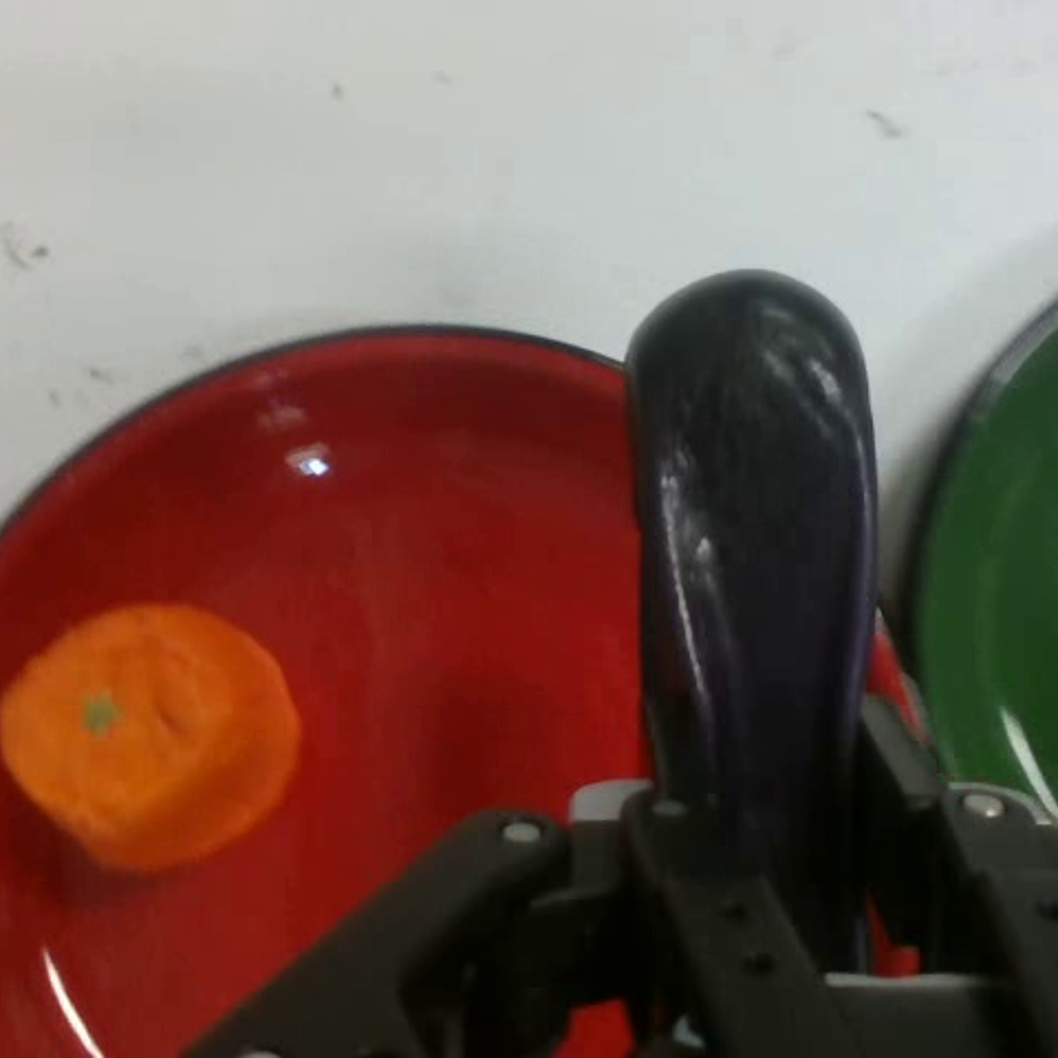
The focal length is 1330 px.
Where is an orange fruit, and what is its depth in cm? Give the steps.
Location: (148, 730)
Endpoints: (60, 637), (250, 828)
Size in pixels = sqrt((250 - 60)**2 + (828 - 637)**2) = 269 px
Actual size ~ 6.3 cm
Depth = focal length * actual size / size in pixels = 1330 * 6.3 / 269 = 31.1 cm
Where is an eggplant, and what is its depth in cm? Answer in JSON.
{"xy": [750, 571], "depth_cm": 16.5}
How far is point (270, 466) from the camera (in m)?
0.337
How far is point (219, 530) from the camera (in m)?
0.338
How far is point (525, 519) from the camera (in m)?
0.336
